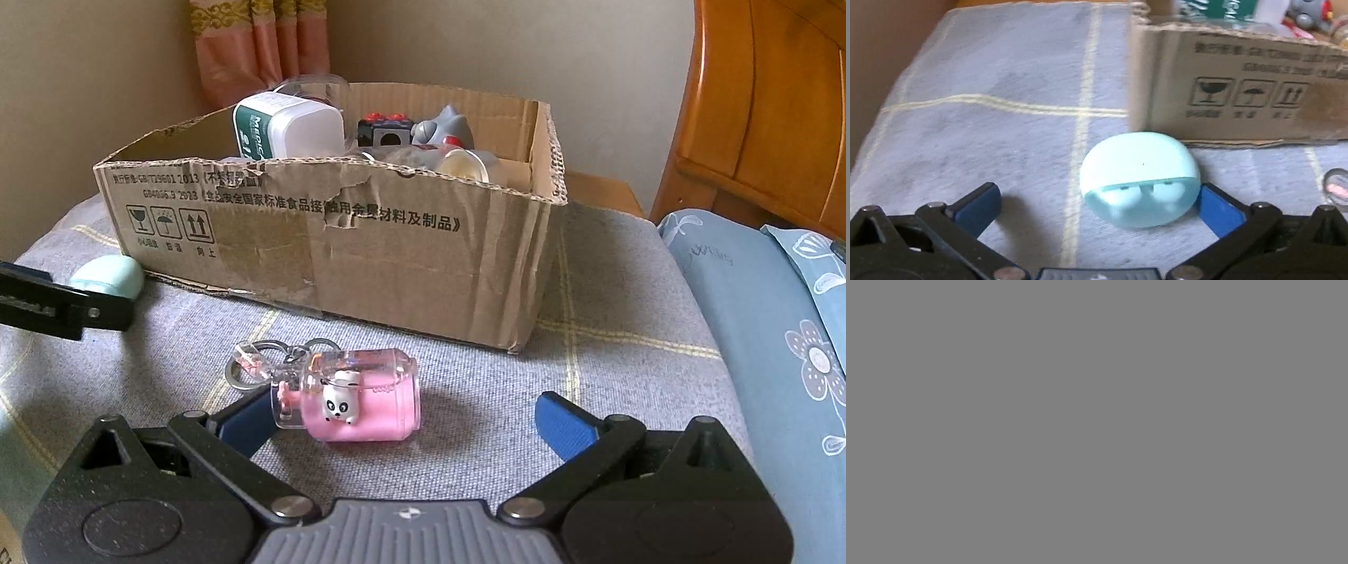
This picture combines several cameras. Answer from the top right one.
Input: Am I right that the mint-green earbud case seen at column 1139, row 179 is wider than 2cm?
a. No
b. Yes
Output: b
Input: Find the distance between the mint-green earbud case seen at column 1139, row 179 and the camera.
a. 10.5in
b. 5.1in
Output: b
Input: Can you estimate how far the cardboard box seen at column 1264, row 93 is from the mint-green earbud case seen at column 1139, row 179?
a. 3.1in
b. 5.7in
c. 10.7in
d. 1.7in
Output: a
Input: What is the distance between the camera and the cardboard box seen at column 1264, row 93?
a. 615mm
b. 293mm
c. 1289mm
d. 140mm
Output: d
